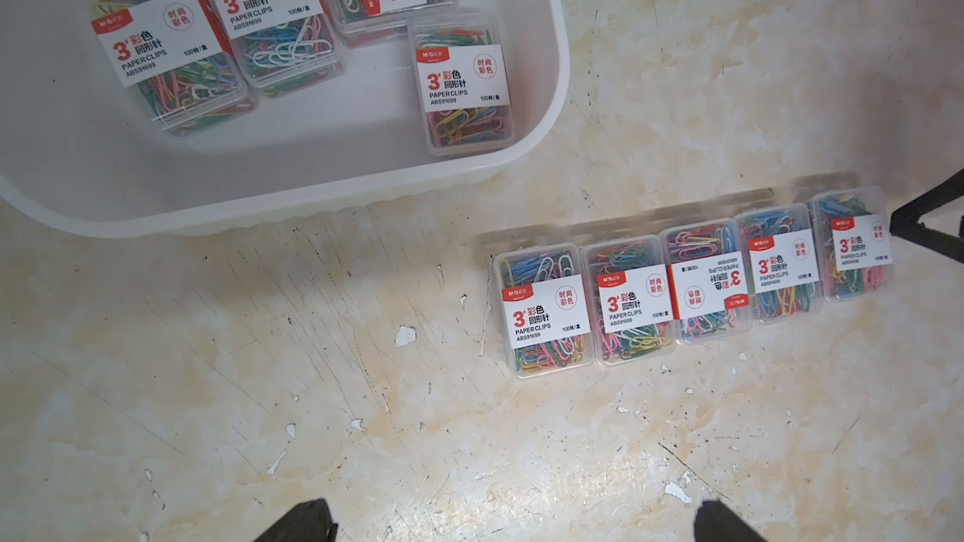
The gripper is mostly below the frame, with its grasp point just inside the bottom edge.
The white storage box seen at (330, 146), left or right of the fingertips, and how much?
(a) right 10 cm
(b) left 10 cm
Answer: b
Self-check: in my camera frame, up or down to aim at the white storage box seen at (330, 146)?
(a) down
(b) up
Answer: b
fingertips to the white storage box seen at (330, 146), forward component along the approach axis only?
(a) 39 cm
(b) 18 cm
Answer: b
